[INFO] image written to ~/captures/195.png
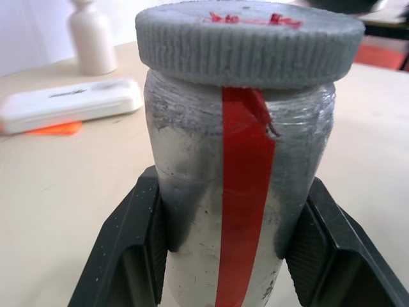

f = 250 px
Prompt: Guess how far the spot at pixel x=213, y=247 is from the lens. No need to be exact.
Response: 67 mm

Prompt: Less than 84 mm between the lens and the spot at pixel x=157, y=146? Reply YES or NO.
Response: YES

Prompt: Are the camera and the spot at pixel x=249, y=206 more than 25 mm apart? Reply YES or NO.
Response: YES

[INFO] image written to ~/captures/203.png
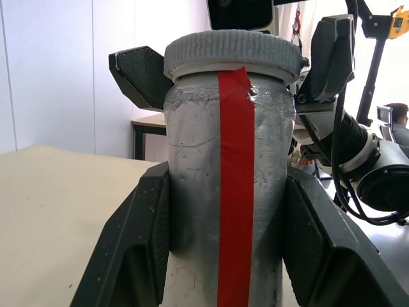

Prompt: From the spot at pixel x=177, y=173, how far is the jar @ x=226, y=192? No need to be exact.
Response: 17 mm

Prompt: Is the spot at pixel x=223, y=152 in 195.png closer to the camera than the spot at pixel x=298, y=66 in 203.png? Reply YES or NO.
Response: YES

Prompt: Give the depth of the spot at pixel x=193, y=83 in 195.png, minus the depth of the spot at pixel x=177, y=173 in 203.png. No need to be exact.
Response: -24 mm

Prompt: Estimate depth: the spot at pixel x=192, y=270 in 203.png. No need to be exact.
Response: 77 mm

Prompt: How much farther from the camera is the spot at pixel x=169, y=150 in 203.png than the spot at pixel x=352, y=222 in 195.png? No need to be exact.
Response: 22 mm

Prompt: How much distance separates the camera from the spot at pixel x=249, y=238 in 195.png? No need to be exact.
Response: 65 mm

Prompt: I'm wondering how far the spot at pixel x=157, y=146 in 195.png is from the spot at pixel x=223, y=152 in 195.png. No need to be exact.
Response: 17 mm

